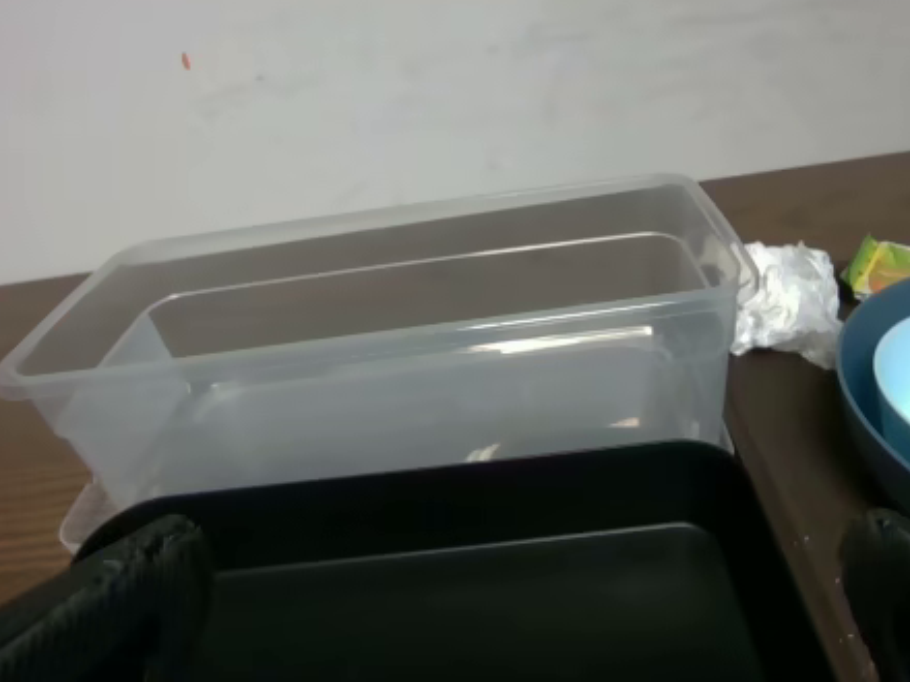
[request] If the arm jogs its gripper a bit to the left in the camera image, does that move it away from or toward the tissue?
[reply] away from
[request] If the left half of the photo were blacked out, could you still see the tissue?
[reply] yes
